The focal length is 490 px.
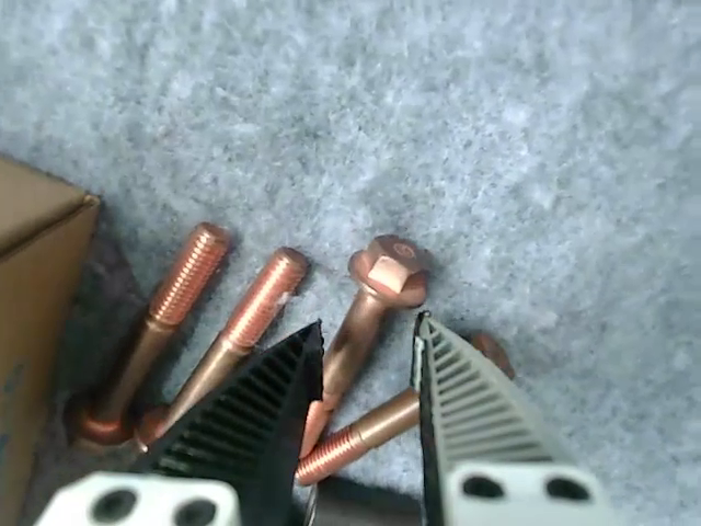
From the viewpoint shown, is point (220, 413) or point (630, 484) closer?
point (220, 413)

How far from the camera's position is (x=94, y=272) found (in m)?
0.130

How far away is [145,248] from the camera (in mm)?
126

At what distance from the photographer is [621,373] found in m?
0.136

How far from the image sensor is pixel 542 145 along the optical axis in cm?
11.2

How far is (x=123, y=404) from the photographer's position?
0.136 m

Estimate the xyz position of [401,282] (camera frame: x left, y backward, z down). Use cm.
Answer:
(-1.1, -10.9, 0.4)

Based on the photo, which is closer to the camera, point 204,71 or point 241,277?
point 204,71

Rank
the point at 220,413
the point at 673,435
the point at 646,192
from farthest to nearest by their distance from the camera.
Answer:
the point at 673,435, the point at 646,192, the point at 220,413

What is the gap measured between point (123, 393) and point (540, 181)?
0.120m

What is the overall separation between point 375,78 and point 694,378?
119 millimetres

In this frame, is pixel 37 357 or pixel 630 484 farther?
pixel 630 484

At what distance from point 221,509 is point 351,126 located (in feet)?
0.262

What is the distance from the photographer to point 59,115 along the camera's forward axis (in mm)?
113

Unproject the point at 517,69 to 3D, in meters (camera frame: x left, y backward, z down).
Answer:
(-0.036, -0.106, -0.041)

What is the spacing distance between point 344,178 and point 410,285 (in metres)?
0.030

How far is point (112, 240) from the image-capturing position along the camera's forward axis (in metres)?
0.126

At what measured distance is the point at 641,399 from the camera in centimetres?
14.0

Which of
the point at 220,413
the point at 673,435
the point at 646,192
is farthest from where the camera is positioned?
the point at 673,435

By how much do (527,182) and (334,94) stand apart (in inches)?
1.91

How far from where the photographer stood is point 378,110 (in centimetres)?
11.0

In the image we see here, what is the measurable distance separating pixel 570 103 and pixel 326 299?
0.073m

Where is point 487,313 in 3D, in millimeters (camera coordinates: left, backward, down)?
(-36, -130, 13)
